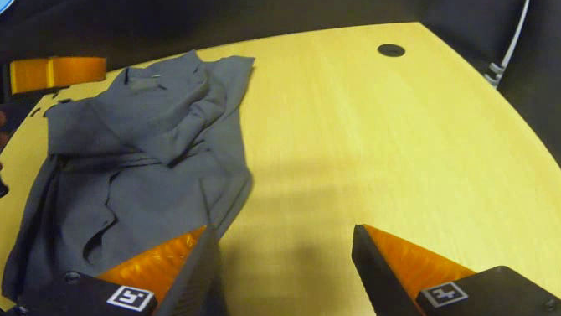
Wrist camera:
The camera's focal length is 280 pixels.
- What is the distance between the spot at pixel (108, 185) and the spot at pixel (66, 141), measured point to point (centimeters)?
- 15.2cm.
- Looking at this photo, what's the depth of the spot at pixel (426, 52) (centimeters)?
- 43.9cm.
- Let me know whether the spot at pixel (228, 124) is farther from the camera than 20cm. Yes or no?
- Yes.
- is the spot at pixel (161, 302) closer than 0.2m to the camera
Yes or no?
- Yes.
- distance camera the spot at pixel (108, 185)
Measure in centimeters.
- 31.4cm.
